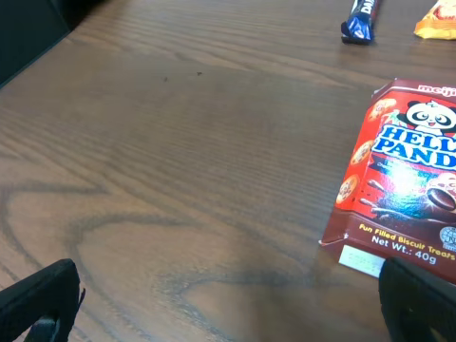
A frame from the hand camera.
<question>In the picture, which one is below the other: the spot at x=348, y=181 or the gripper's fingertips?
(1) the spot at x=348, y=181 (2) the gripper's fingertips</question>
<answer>2</answer>
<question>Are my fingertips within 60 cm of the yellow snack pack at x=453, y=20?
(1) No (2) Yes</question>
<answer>2</answer>
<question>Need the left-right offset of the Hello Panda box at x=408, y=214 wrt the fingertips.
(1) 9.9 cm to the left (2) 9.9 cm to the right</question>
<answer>2</answer>
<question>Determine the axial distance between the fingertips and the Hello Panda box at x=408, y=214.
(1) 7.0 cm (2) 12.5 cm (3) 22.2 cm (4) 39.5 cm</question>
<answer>1</answer>
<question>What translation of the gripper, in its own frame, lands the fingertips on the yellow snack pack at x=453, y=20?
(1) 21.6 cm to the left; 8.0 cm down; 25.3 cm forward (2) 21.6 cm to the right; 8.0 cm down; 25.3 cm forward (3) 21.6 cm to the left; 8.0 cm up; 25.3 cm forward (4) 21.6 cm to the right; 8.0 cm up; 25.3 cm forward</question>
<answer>4</answer>
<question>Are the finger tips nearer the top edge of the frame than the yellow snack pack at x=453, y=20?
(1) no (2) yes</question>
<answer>1</answer>
